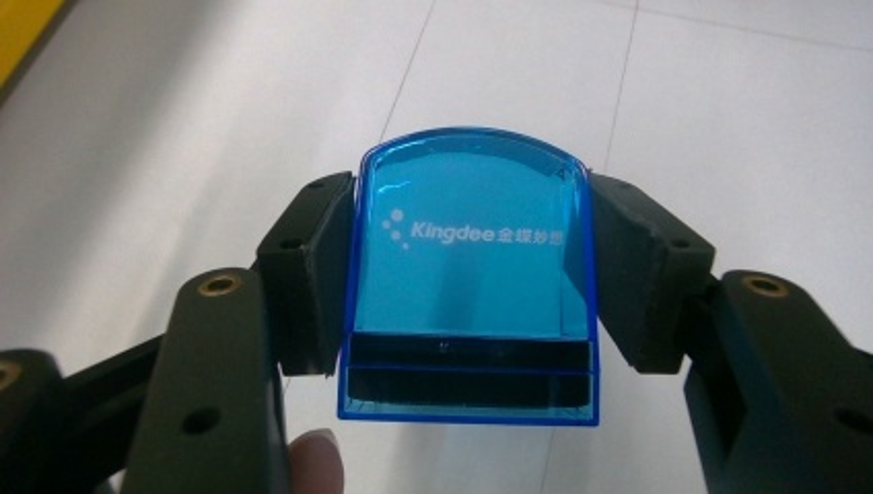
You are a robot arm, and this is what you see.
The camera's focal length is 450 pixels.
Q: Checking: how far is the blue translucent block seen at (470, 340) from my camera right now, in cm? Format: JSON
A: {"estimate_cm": 9.2}
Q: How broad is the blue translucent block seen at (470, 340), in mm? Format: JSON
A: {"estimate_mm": 52}
